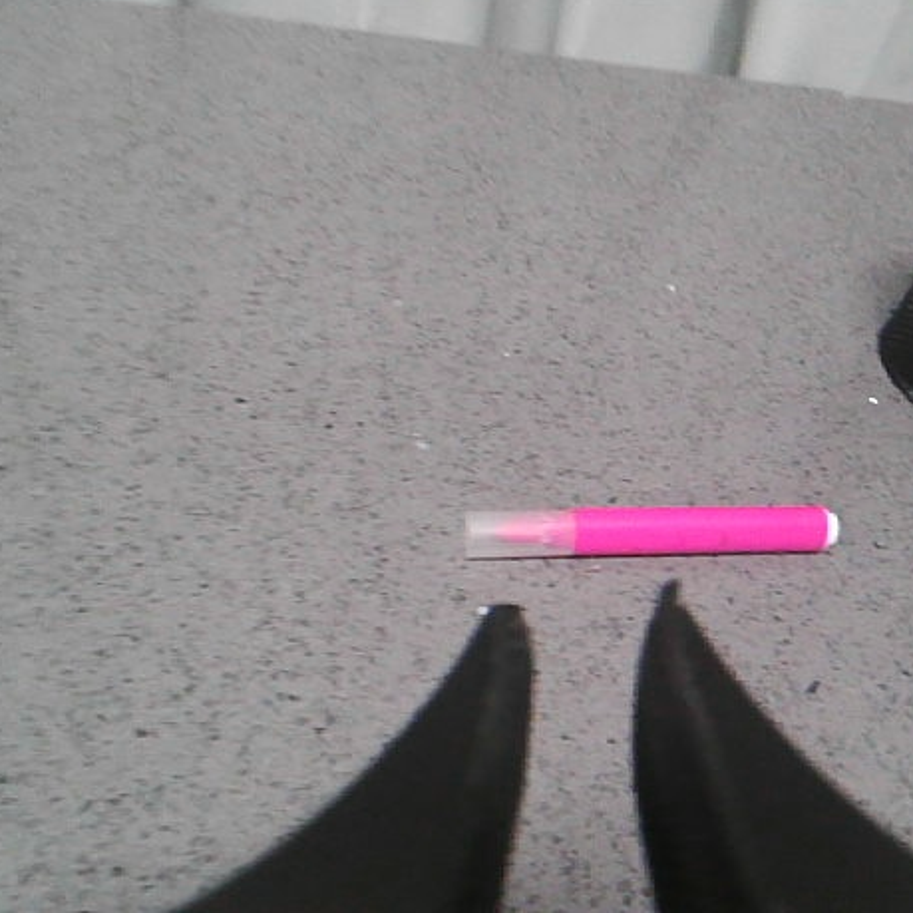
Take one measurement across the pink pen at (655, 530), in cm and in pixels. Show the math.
Physical size ~ 13.0 cm
Edges: (466, 534), (838, 527)
Size in pixels = sqrt((838 - 466)**2 + (534 - 527)**2) = 372 px
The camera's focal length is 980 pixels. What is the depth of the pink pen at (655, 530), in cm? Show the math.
Distance from the camera = focal length * physical size / size in pixels = 980 * 13.0 / 372 = 34.2 cm
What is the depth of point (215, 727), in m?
0.262
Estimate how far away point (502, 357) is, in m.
0.383
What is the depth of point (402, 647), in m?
0.290
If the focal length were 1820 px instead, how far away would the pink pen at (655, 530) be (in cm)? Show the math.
Distance from the camera = focal length * physical size / size in pixels = 1820 * 13.0 / 372 = 63.6 cm
